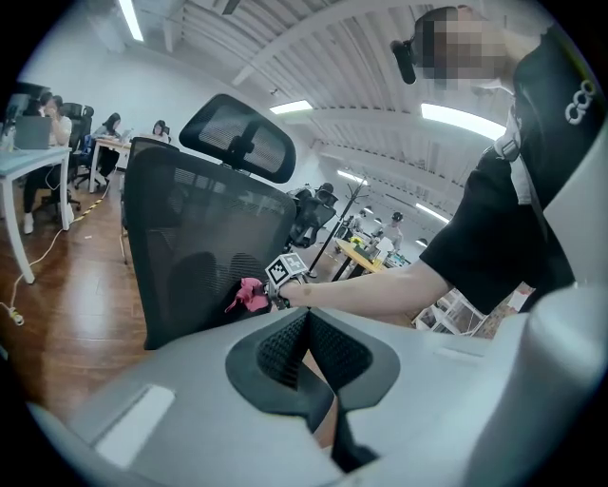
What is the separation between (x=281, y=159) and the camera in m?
0.433

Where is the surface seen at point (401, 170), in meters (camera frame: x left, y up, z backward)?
(-2.261, 1.674, -2.887)

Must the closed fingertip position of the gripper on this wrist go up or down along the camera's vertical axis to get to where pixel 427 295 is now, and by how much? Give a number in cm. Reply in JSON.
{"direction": "down", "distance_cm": 6.4}

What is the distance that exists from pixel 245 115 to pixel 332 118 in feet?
10.149

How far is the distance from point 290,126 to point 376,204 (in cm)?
378.9

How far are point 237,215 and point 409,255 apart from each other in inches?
206.95

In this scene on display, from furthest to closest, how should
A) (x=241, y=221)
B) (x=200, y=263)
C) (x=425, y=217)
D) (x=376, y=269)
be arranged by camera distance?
(x=425, y=217)
(x=376, y=269)
(x=241, y=221)
(x=200, y=263)

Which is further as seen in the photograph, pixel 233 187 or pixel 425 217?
pixel 425 217

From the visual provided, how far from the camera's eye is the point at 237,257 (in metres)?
0.409

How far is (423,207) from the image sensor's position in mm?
3432

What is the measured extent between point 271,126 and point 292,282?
1.545ft

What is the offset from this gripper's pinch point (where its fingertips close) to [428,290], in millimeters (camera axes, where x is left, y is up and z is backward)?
(-249, -52, -130)

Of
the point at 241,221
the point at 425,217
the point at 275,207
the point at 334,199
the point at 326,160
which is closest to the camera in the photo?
the point at 241,221

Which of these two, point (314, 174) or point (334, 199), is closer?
point (334, 199)

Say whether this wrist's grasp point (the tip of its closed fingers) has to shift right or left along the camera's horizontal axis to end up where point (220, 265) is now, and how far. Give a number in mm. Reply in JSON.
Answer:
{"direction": "left", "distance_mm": 252}

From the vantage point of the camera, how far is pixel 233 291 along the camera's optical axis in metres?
0.413

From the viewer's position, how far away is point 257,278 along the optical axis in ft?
1.585

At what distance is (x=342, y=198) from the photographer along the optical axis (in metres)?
4.746

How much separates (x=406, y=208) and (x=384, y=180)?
117.2cm

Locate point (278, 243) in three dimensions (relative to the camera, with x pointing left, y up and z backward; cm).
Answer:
(10.7, -1.3, -53.6)

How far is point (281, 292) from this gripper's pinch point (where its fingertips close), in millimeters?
285

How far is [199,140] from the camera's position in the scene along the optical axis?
0.842 ft

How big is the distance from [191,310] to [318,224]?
1797mm

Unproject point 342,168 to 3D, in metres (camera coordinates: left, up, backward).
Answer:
(-1.322, 2.676, -4.960)

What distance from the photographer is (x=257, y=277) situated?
48.3 centimetres

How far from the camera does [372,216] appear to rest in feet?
15.792

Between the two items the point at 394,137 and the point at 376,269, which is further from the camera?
the point at 394,137
